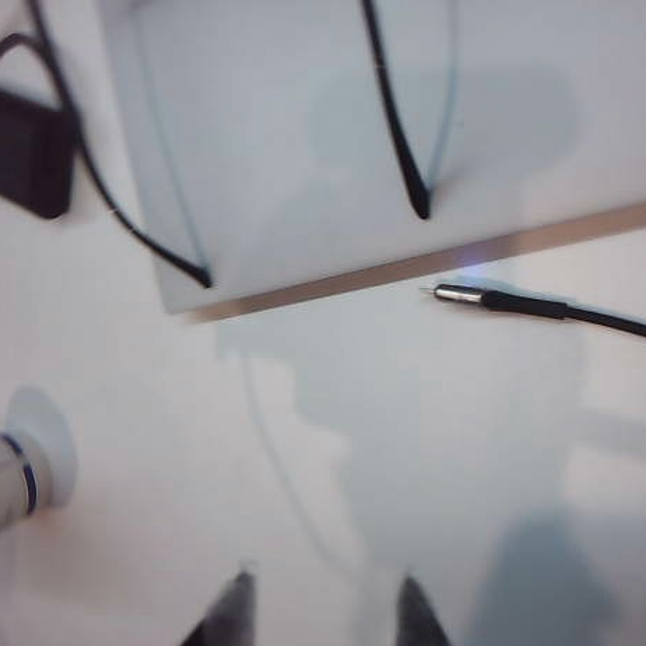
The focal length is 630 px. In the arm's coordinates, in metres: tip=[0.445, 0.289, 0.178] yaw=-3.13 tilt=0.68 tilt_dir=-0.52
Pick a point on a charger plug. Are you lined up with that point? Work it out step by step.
Charger plug: pixel (462, 294)
Going straight down, the gripper lands at: (605, 378)
Gap right in the picture: about -0.050 m
Gap up in the picture: about 0.023 m
Picture right, in the arm's axes = (cos(yaw), sin(yaw)) = (cos(-3.13), sin(-3.13)) = (-1.000, -0.012)
Picture up, in the arm's axes = (-sin(yaw), cos(yaw)) = (0.012, -1.000)
Move = gap right * picture right + gap up * picture up = -0.050 * (-1.000, -0.012) + 0.023 * (0.012, -1.000) = (0.050, -0.022) m
Goal = tip + move = (0.445, 0.289) + (0.050, -0.022) = (0.495, 0.267) m
Distance to move = sqrt(0.050^2 + (-0.022)^2) = 0.055 m
Lined up (within 0.02 m)? 0.055 >= 0.02, so no
